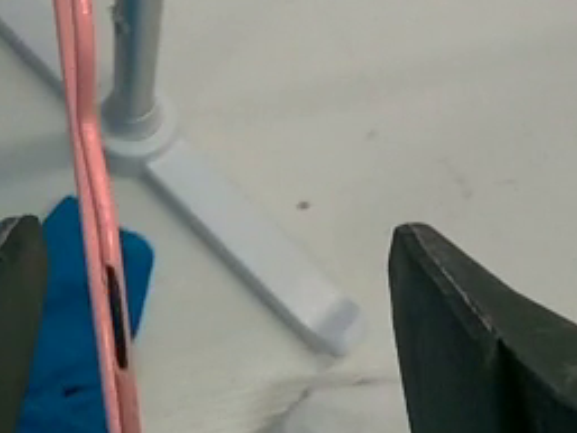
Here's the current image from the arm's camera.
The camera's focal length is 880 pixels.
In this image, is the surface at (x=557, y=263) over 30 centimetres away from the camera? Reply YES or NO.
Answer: YES
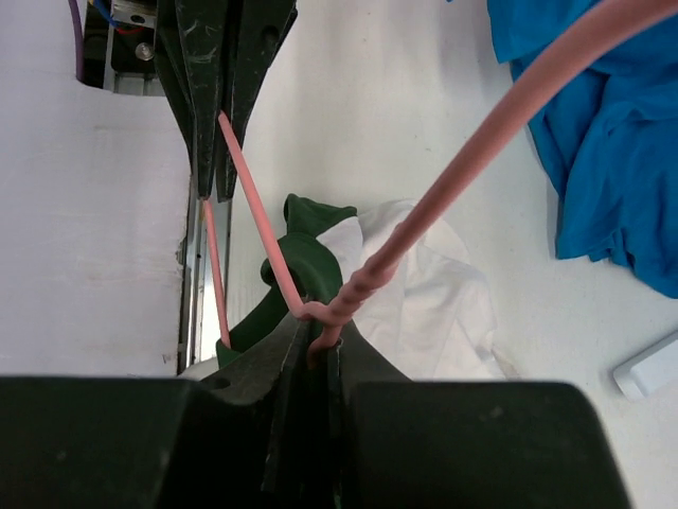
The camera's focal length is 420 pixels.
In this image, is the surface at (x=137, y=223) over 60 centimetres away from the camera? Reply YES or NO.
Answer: NO
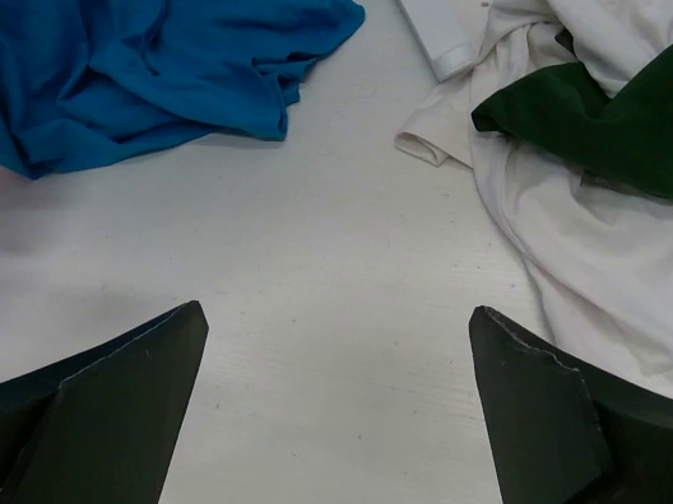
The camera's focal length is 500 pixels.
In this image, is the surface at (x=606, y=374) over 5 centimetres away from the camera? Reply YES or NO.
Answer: YES
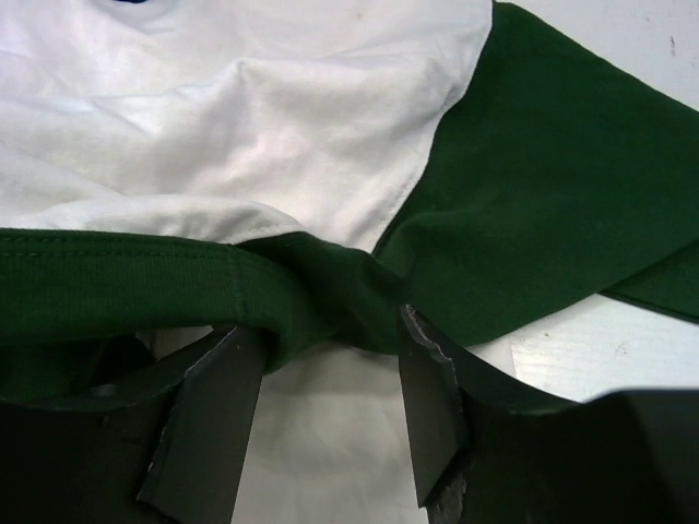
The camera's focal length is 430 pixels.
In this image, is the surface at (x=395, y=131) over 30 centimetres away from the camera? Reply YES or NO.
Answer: NO
